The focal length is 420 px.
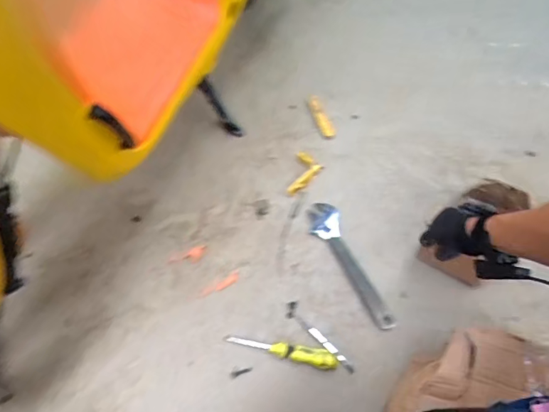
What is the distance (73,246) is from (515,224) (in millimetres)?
804

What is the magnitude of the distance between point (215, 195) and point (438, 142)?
57.1 cm

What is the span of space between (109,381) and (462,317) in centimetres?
65.8

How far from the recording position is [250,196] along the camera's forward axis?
0.976 m

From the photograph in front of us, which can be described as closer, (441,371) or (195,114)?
(441,371)

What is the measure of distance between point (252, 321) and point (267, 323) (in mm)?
29

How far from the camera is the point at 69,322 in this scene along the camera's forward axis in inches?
31.36

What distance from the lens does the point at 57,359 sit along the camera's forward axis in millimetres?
756

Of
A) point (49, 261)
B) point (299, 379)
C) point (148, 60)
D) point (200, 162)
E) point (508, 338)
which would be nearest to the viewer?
point (508, 338)

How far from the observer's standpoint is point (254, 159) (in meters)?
1.025

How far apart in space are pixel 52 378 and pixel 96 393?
8.8cm

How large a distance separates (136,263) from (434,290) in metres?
0.607

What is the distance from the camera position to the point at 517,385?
544 mm

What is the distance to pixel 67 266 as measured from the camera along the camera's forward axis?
85.4 centimetres

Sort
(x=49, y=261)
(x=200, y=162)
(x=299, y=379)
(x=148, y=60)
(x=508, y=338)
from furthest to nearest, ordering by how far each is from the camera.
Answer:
(x=148, y=60), (x=200, y=162), (x=49, y=261), (x=299, y=379), (x=508, y=338)

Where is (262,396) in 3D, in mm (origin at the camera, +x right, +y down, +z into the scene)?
(-21, 327, 717)

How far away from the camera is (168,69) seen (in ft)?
3.641

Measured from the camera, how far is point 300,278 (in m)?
0.850

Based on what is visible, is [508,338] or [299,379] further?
[299,379]

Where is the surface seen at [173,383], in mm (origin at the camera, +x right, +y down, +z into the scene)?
(-176, 309, 726)

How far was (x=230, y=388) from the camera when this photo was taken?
726 millimetres

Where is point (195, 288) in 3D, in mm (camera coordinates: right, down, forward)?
(-156, 164, 830)
